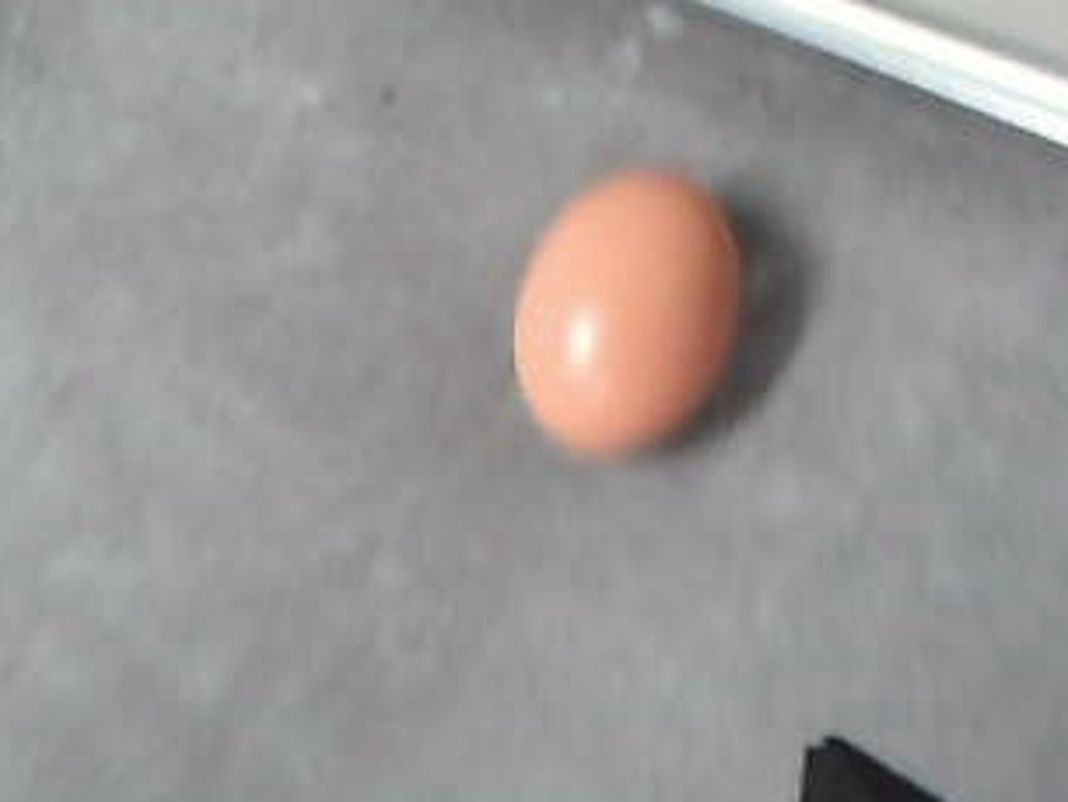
(1) How broad is the egg at (625, 316)?
Solution: 0.043 m
